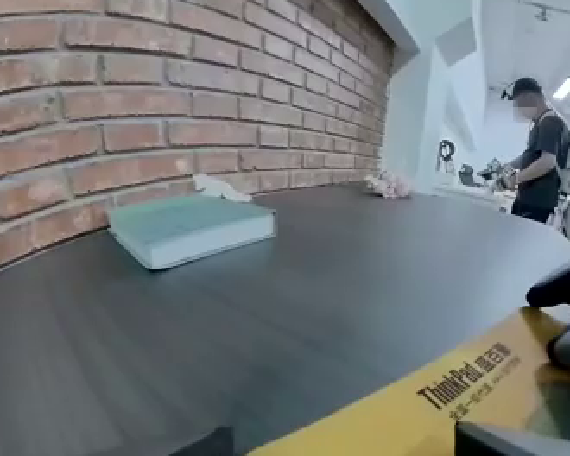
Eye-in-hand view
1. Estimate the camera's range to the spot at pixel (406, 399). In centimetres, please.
Approx. 10.2 centimetres
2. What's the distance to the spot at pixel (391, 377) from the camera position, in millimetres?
Approx. 120 millimetres
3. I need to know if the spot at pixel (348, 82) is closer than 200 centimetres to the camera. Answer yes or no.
Yes
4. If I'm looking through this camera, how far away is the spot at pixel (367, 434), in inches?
Approx. 3.4 inches
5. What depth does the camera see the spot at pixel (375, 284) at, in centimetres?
Approx. 23.1 centimetres
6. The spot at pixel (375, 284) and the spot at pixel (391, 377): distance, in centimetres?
Approx. 11.9 centimetres
